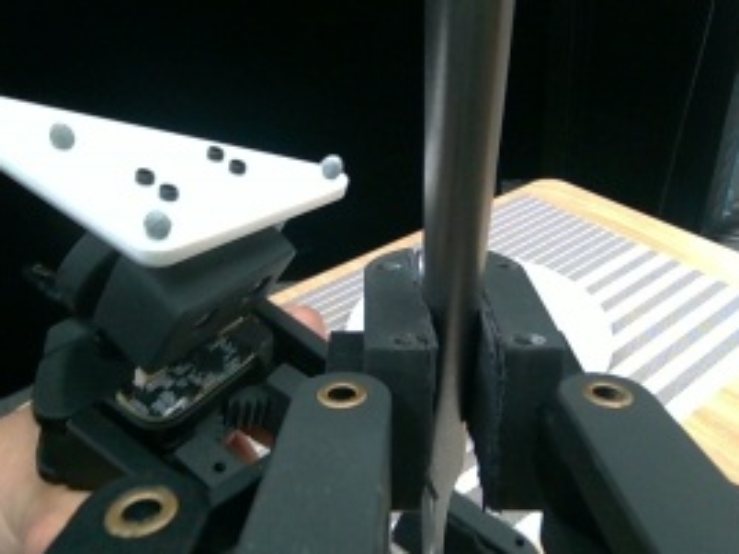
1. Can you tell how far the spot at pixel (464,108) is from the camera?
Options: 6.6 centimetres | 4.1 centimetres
6.6 centimetres
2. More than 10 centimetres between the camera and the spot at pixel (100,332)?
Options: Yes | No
Yes
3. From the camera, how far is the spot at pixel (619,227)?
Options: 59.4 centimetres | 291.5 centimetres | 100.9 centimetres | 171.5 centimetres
59.4 centimetres
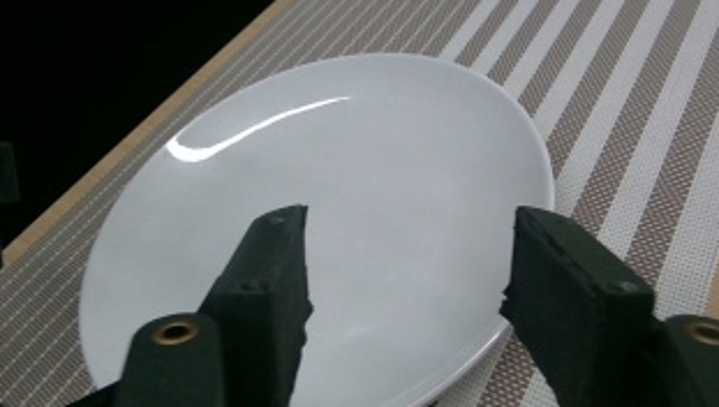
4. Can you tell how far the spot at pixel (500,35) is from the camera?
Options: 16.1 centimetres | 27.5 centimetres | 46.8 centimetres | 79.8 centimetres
27.5 centimetres
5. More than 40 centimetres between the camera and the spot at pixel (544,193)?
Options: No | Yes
No
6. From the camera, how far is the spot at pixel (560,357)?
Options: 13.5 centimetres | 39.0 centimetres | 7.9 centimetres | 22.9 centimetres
7.9 centimetres
